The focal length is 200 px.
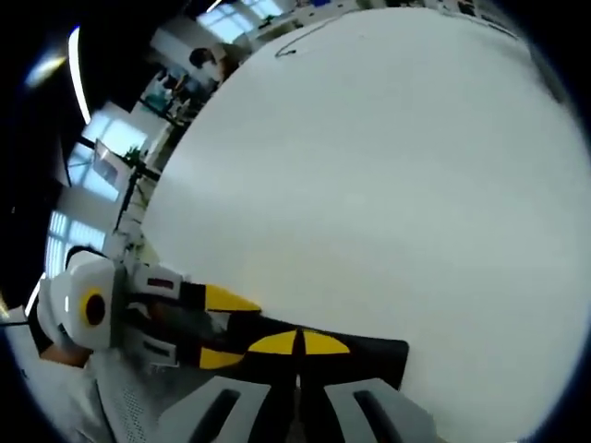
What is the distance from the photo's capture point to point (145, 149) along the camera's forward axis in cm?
177.6

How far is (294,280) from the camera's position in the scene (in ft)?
0.533

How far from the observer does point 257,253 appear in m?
0.194

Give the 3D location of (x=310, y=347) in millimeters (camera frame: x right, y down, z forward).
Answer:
(7, 55, 87)

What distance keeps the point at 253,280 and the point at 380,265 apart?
0.120 m

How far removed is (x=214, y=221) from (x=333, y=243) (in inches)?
7.09

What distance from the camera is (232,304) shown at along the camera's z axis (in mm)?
156

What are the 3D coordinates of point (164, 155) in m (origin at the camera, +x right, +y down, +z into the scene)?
(-1.374, -0.857, 1.558)

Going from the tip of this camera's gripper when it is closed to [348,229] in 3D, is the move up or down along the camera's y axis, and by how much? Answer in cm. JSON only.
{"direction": "up", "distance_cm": 6.2}

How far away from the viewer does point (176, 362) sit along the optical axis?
0.413 ft

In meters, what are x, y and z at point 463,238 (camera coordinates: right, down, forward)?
(0.114, 0.000, 0.099)

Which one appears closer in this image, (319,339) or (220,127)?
(319,339)

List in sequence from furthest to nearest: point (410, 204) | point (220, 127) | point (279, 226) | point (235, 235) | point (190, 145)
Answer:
point (190, 145) → point (220, 127) → point (235, 235) → point (279, 226) → point (410, 204)

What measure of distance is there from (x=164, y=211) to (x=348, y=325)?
0.502 meters

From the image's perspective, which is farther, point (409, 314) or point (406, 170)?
point (406, 170)

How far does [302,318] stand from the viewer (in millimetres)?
148

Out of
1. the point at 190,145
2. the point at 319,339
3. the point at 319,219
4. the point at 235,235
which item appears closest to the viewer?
the point at 319,339

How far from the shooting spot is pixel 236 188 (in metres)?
0.251

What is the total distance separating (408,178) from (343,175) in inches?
2.29

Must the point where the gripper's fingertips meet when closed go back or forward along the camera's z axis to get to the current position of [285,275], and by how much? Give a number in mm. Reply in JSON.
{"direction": "forward", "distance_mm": 41}

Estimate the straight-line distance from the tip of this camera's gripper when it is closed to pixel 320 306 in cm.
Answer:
1.7

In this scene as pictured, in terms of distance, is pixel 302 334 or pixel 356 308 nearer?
pixel 302 334

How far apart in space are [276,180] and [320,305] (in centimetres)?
14.1

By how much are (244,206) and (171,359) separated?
0.189 meters

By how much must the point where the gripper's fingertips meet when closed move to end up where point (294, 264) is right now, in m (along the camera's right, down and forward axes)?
(-0.014, -0.032, 0.039)

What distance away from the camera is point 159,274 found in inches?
5.56

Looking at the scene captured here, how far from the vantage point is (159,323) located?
0.140 meters
